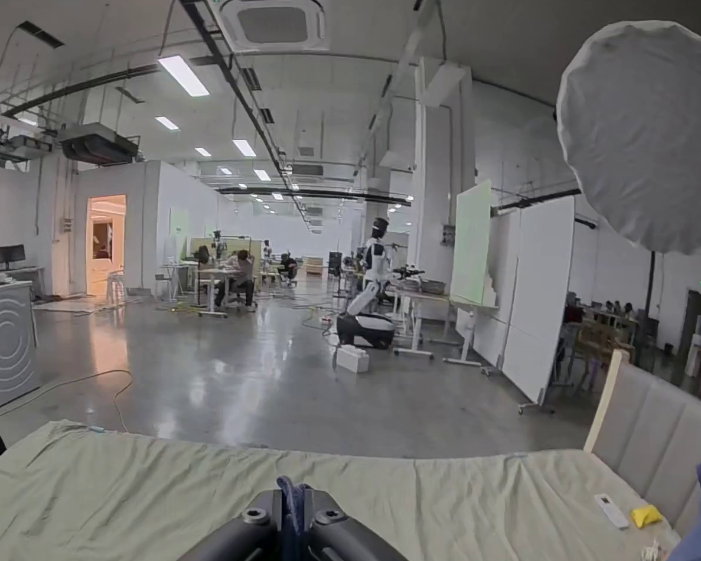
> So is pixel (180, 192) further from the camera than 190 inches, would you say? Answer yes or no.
Yes.
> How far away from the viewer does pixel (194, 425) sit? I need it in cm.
176.8 centimetres.
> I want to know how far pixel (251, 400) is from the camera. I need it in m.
2.236 metres.
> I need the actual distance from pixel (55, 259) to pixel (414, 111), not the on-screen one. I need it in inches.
303.1 inches.
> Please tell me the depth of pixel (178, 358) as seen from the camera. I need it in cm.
294.4 centimetres.
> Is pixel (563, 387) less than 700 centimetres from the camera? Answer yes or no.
Yes.
